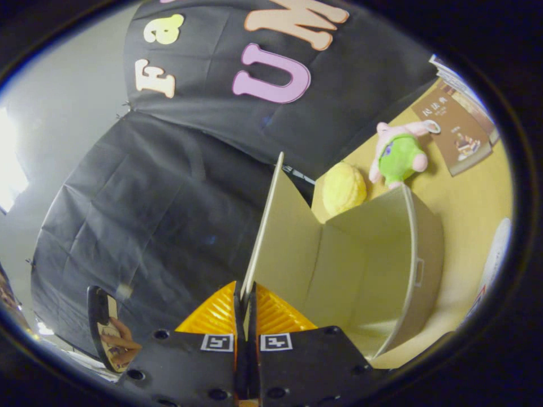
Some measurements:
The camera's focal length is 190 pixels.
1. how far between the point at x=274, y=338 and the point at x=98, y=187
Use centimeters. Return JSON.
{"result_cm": 101.0}
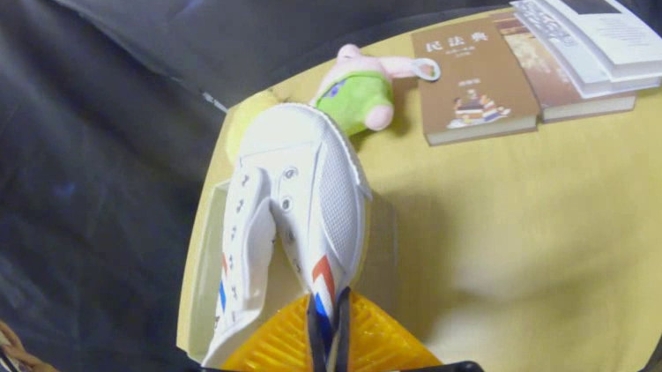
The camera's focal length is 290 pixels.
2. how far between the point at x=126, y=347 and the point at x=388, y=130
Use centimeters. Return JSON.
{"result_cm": 87.9}
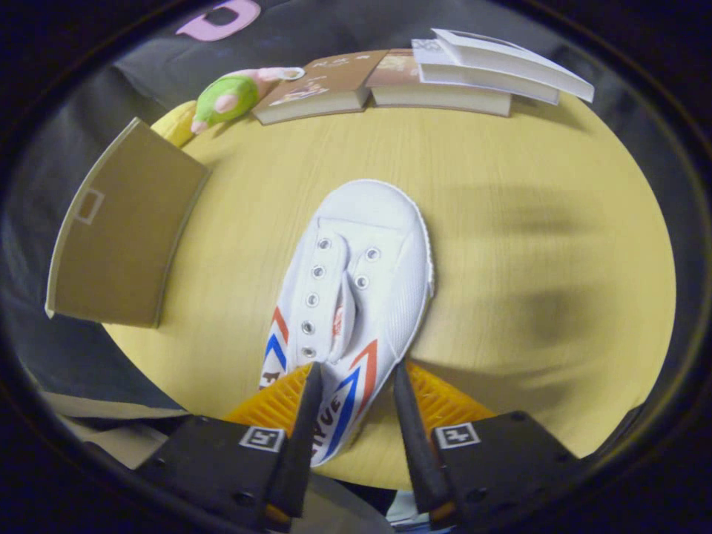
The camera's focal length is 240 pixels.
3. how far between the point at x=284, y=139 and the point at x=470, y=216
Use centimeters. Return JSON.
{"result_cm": 24.6}
